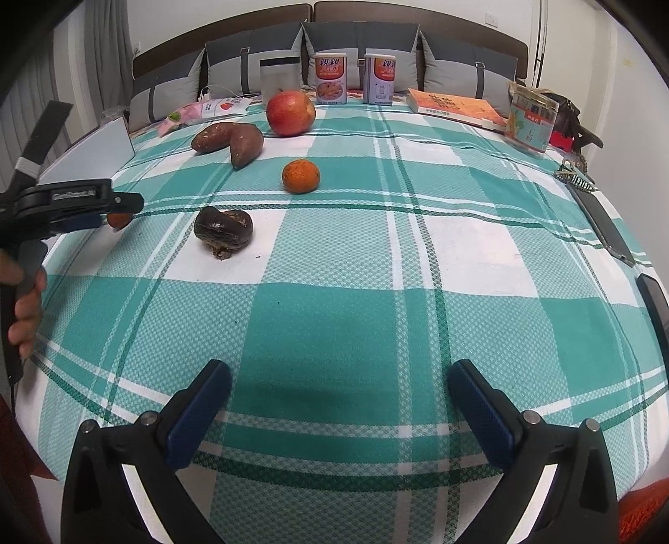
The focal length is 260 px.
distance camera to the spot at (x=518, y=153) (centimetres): 31.5
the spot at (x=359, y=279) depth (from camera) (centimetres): 14.4
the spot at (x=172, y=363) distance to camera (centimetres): 11.0
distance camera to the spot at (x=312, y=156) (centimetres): 25.1
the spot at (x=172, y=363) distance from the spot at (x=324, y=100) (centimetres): 52.6
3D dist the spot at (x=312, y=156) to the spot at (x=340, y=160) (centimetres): 3.2
